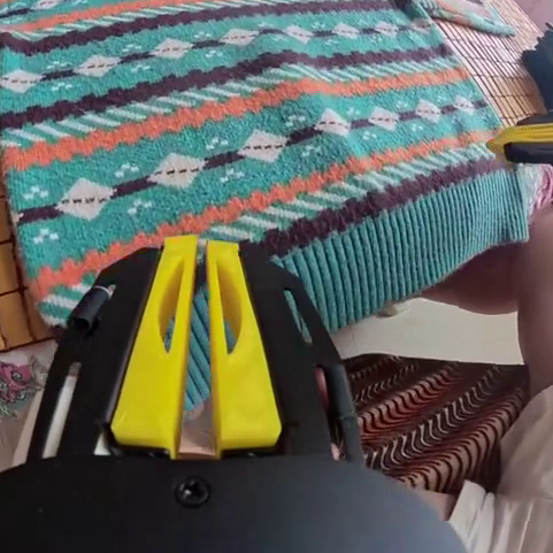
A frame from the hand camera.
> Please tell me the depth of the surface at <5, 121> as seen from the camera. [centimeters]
The surface at <5, 121> is at a depth of 18.5 cm.
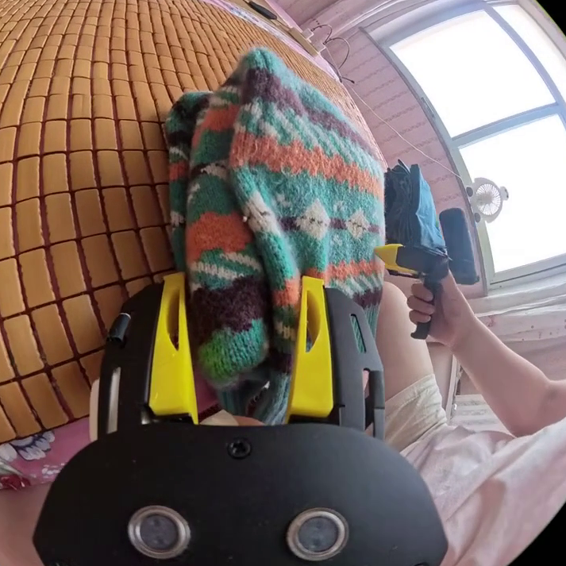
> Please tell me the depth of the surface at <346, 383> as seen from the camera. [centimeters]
The surface at <346, 383> is at a depth of 7.3 cm.
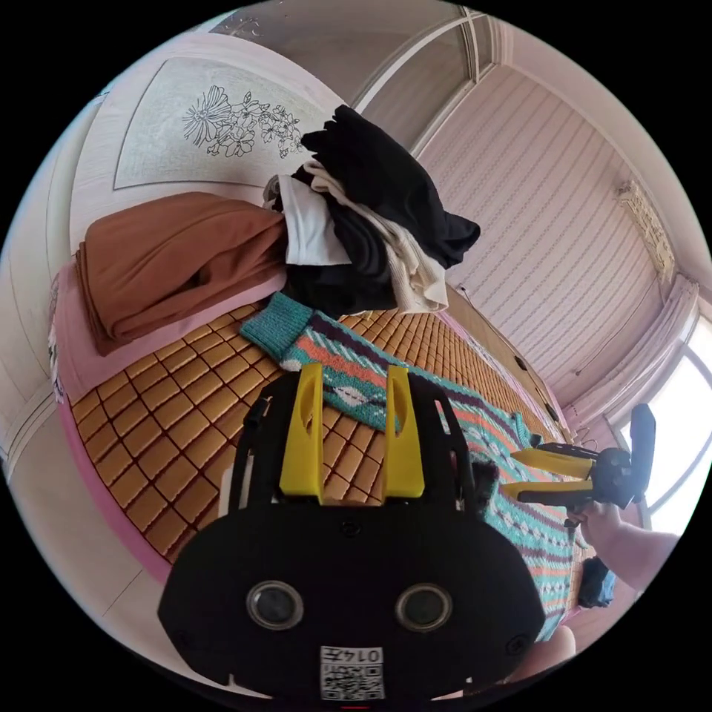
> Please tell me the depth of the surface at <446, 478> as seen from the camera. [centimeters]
The surface at <446, 478> is at a depth of 6.3 cm.
